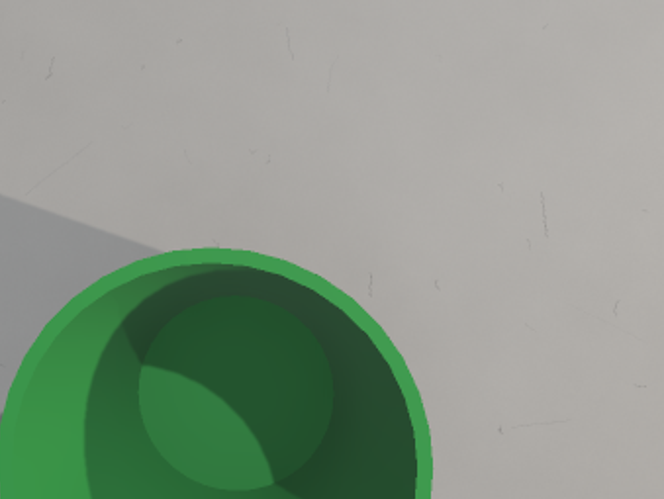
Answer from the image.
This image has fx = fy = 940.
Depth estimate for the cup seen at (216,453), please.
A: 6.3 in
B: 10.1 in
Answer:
B: 10.1 in
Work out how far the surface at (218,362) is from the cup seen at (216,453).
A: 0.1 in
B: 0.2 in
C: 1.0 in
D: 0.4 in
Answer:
C: 1.0 in
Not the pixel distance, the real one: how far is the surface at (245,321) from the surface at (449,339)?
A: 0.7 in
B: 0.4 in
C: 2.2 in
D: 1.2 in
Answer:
C: 2.2 in
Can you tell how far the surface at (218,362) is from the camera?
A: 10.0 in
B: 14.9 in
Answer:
A: 10.0 in
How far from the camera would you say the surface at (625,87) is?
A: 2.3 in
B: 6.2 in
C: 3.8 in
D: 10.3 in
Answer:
D: 10.3 in
